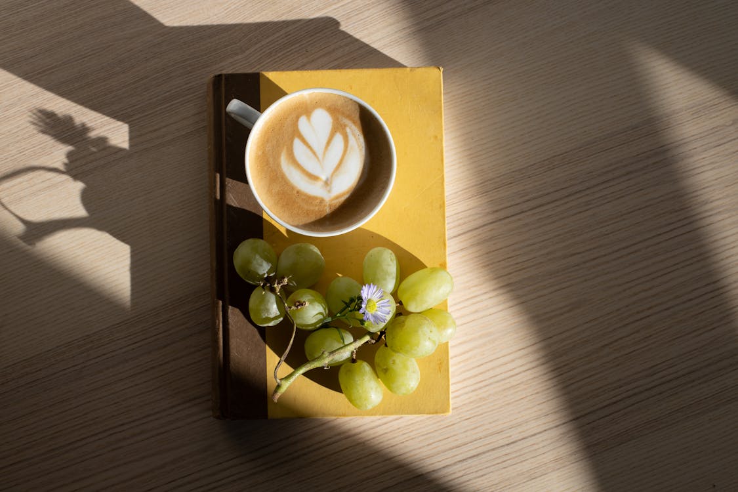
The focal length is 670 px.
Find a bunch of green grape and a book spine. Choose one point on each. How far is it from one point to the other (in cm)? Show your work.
Bunch of green grape: at (344, 303), depth ≈ 38.2 cm
Book spine: at (216, 237), depth ≈ 41.6 cm
Gap in the image plane ≈ 8.9 cm
Depth gap = 41.6 − 38.2 = 3.4 cm
Total distance = √(gap in the image plane² + depth gap²) = √(8.9² + 3.4²) = 9.5 cm
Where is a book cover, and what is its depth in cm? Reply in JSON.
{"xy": [341, 253], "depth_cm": 41.1}
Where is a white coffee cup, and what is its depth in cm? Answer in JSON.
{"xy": [376, 194], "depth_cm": 38.5}
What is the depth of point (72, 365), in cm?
43.0
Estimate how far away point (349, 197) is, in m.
0.389
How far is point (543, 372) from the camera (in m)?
0.431
